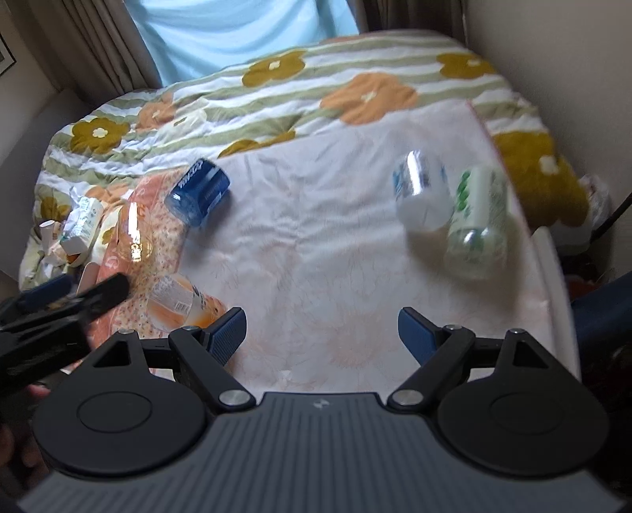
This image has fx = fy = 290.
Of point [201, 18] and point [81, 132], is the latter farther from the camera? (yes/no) no
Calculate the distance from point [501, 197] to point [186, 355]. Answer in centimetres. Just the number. 29
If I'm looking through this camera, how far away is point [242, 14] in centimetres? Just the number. 113
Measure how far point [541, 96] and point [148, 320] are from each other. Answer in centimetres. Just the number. 119
